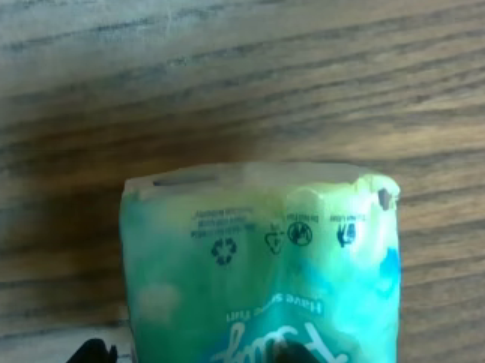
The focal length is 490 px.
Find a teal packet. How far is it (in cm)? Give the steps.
Position in the image: (260, 239)
Opposite edges: (131, 314), (399, 307)
Size in the image = sqrt((399 - 131)^2 + (314 - 307)^2) = 268 px
Physical size: about 4.9 cm
Depth = focal length * physical size / size in the image = 490 * 4.9 / 268 = 9.0 cm
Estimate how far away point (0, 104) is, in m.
0.098
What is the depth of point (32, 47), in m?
0.097
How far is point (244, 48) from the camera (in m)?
0.103
